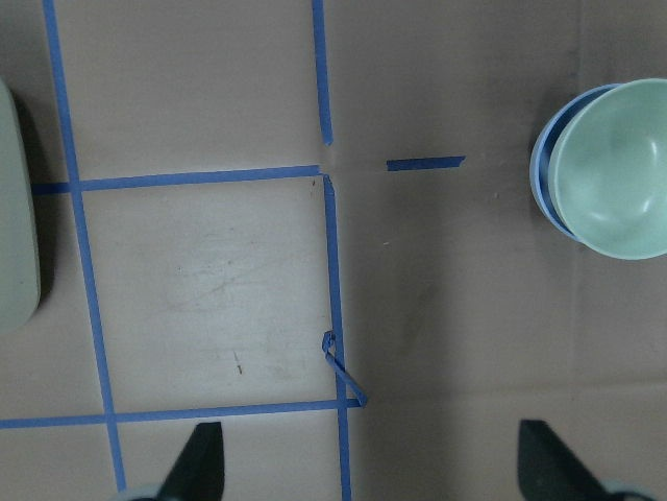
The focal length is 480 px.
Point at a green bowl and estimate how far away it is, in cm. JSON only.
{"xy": [608, 167], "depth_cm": 44.3}
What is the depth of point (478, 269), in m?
0.48
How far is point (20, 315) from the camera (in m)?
0.46
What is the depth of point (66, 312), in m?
0.48
